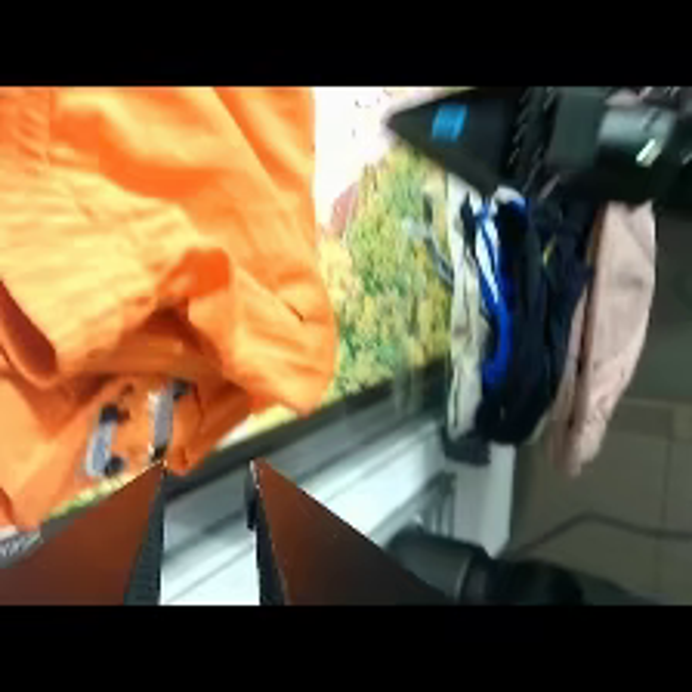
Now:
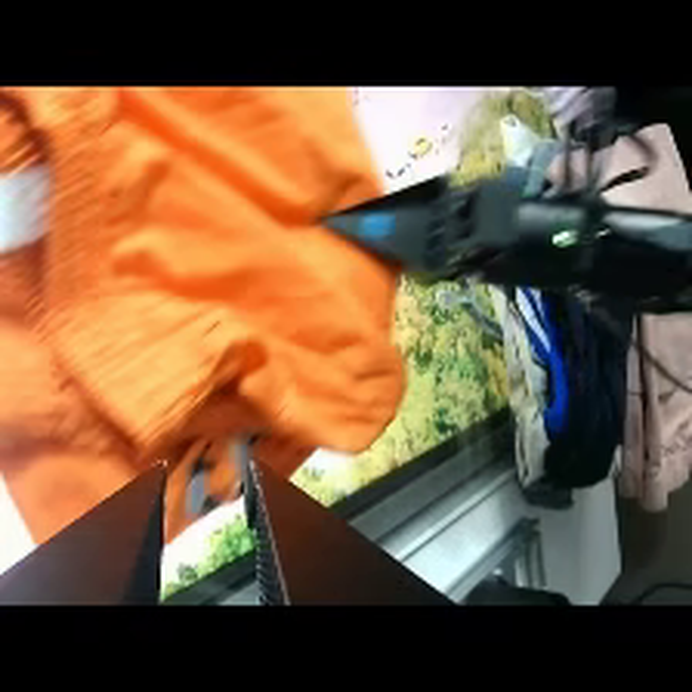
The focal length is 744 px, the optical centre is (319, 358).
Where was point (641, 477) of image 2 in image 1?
[561, 443]
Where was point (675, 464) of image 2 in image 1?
[589, 436]
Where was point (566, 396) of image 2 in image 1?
[508, 352]
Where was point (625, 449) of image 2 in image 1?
[553, 412]
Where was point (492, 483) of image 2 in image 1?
[418, 433]
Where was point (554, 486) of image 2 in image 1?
[479, 441]
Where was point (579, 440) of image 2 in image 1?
[513, 397]
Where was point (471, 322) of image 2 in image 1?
[426, 261]
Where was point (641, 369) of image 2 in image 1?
[582, 333]
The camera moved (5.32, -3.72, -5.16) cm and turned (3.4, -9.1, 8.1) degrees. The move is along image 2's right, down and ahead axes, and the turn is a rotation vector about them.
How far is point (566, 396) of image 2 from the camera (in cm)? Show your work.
Same point in image 1: (508, 352)
Lens distortion: small
Corrected for the turn = (508, 352) rotated by (-3.4, 9.1, -8.1) degrees = (640, 360)
Shift in x = 640 − 566 = 74 px
Pixels from centre = 640 − 319 = 321 px
Depth = (focal length × move right − pixels from centre × move ahead) / shift = (744 × 5.32 − 321 × (-5.16)) / 74 = (3958.08 − (-1656.36)) / 74 = 5614.44 / 74 = 75.9 cm
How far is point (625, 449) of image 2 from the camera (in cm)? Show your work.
Same point in image 1: (553, 412)
Lens distortion: small
Corrected for the turn = (553, 412) rotated by (-3.4, 9.1, -8.1) degrees = (701, 417)
Shift in x = 701 − 625 = 76 px
Pixels from centre = 701 − 319 = 382 px
Depth = (focal length × move right − pixels from centre × move ahead) / shift = (744 × 5.32 − 382 × (-5.16)) / 76 = (3958.08 − (-1971.12)) / 76 = 5929.2 / 76 = 78.0 cm
